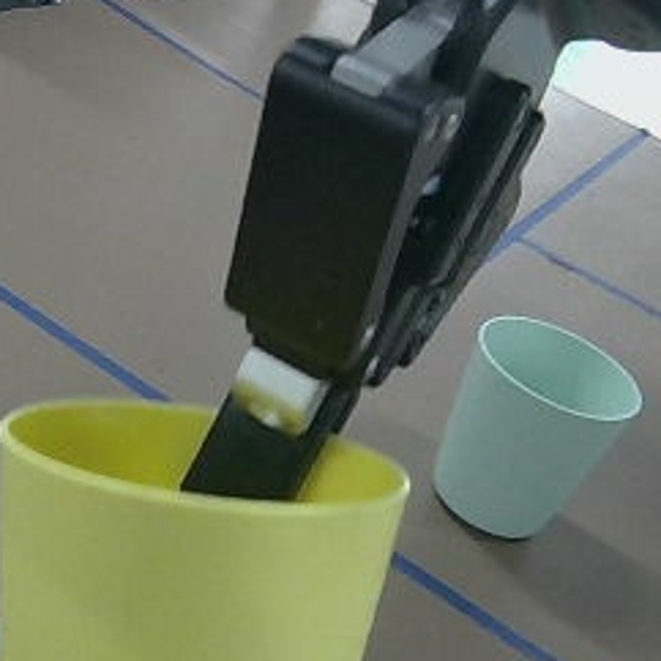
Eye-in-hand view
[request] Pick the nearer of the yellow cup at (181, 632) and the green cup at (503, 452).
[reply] That would be the yellow cup.
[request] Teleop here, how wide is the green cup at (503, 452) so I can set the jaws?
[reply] It's about 6.7 cm across.
